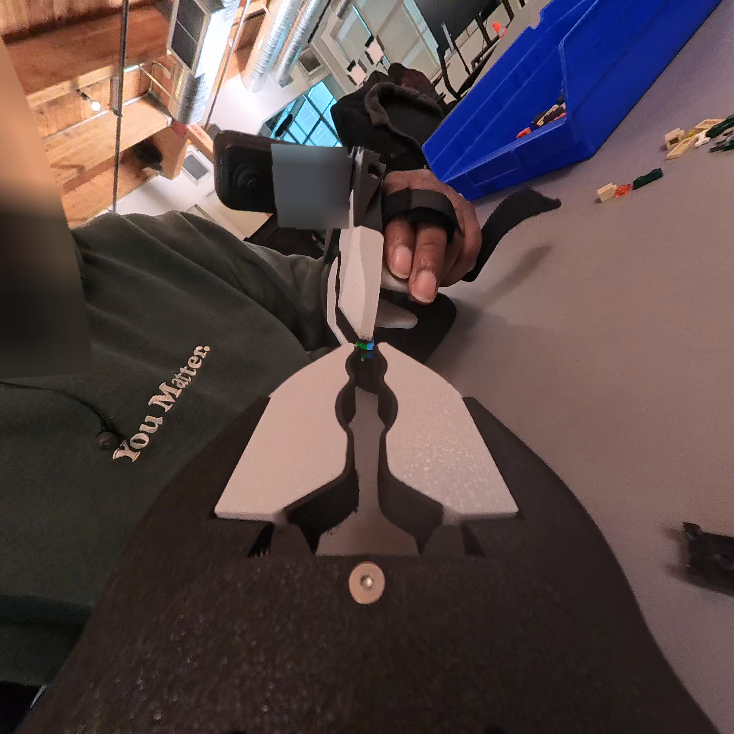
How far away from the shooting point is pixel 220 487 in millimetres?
68

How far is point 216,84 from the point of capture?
403.9cm

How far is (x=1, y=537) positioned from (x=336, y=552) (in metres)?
0.196

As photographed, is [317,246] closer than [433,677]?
No

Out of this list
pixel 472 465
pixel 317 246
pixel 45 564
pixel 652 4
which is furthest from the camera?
pixel 317 246

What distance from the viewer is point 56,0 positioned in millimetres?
2590

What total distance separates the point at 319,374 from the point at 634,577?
0.441 feet

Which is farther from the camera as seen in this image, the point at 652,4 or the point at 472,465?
the point at 652,4

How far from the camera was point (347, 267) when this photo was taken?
0.495ft

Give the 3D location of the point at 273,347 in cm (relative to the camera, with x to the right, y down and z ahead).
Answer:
(-10.2, -2.2, 33.6)

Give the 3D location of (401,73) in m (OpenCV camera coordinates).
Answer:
(0.241, -2.069, 2.168)

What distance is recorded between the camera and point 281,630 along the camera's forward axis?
4.4 centimetres

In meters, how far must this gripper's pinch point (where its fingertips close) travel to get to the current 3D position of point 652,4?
0.428

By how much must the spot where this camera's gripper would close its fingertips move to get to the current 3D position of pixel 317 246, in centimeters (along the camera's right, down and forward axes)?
(-29.1, -70.3, 166.7)

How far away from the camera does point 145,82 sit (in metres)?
3.906

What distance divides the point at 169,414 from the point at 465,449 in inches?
9.79

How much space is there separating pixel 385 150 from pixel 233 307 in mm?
1094

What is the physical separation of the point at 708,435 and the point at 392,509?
137mm

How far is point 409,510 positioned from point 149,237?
0.377 metres

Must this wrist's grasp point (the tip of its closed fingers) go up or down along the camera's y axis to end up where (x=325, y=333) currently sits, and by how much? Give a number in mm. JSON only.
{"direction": "up", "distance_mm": 39}

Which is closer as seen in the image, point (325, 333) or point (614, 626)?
point (614, 626)

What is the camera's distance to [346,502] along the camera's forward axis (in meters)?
0.075

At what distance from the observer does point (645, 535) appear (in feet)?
0.379

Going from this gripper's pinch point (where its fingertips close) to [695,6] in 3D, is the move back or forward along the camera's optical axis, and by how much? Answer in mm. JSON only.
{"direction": "forward", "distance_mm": 157}

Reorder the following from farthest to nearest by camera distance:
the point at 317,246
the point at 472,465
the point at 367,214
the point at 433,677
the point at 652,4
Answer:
the point at 317,246 > the point at 652,4 > the point at 367,214 > the point at 472,465 > the point at 433,677

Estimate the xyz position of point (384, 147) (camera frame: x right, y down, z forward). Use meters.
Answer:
(0.065, -0.803, 1.128)

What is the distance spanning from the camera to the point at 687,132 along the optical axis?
0.234 meters
